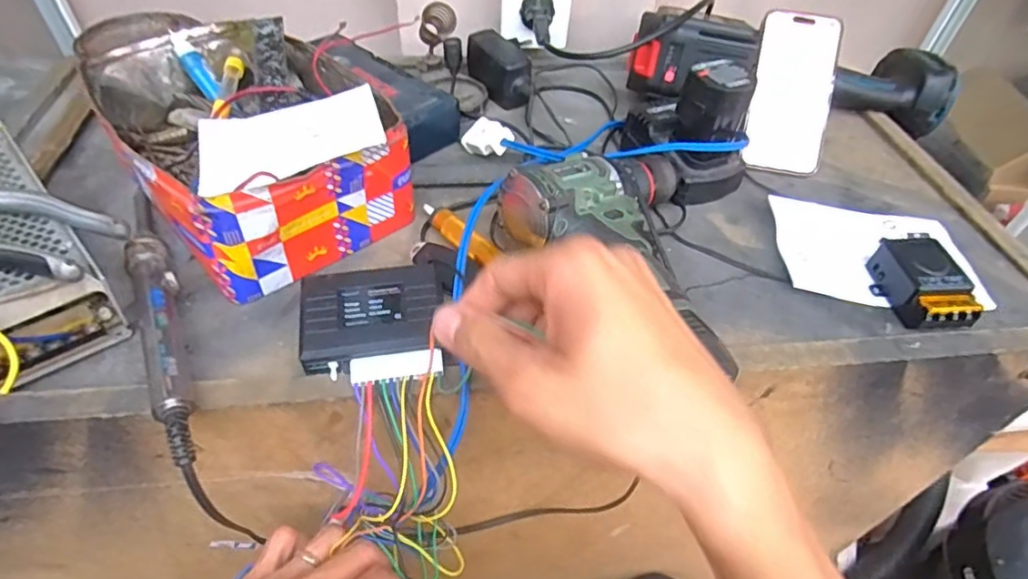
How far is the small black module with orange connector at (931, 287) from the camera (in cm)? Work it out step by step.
Edges: (881, 239), (963, 327)
Physical size parallel to the image plane ≈ 8.4 cm
Size in the image = √((963 - 881)² + (327 - 239)²) = 120 px
Focal length ≈ 570 px
Distance from the camera = focal length · physical size / size in the image = 570 · 8.4 / 120 = 39.9 cm
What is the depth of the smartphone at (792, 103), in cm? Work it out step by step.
Edges: (805, 12), (777, 172)
Physical size parallel to the image plane ≈ 14.7 cm
Size in the image = √((805 - 777)² + (172 - 12)²) = 162 px
Distance from the camera = focal length · physical size / size in the image = 570 · 14.7 / 162 = 51.7 cm
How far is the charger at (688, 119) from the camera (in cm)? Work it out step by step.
Edges: (698, 63), (698, 205)
Physical size parallel to the image plane ≈ 11.7 cm
Size in the image = 205 - 63 = 142 px
Distance from the camera = focal length · physical size / size in the image = 570 · 11.7 / 142 = 47.0 cm
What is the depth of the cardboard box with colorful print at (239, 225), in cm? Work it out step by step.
Edges: (121, 160), (408, 139)
Physical size parallel to the image plane ≈ 19.9 cm
Size in the image = √((408 - 121)² + (160 - 139)²) = 288 px
Distance from the camera = focal length · physical size / size in the image = 570 · 19.9 / 288 = 39.4 cm
